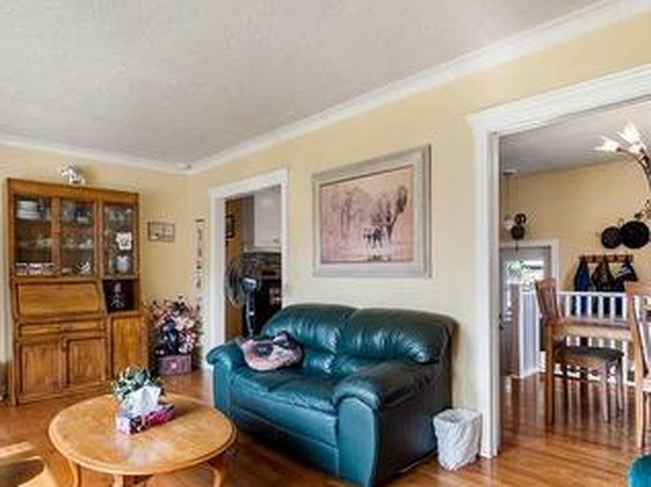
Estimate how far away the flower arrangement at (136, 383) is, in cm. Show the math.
Endpoints: (111, 385), (160, 379)
Physical size ≈ 23.7 cm
Apparent size = √((160 − 111)² + (385 − 379)²) = 49 px
Focal length ≈ 440 px
Distance = focal length × physical size / apparent size = 440 × 23.7 / 49 = 212.8 cm
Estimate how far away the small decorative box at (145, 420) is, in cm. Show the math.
Endpoints: (116, 425), (174, 411)
Physical size ≈ 27.9 cm
Apparent size = √((174 − 116)² + (425 − 411)²) = 60 px
Distance = focal length × physical size / apparent size = 440 × 27.9 / 60 = 204.6 cm
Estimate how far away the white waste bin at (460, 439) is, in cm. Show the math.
Endpoints: (457, 407), (457, 470)
Physical size ≈ 36.2 cm
Apparent size = 470 − 407 = 63 px
Distance = focal length × physical size / apparent size = 440 × 36.2 / 63 = 252.8 cm
